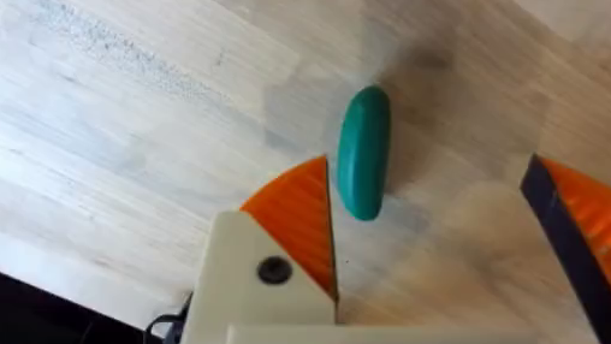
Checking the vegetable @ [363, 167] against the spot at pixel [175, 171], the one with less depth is the vegetable @ [363, 167].
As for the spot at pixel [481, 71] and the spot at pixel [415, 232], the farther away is the spot at pixel [415, 232].
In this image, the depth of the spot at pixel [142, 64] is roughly 0.27 metres.
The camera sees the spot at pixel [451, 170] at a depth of 0.29 metres.
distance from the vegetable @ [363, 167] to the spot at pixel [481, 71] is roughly 0.10 metres
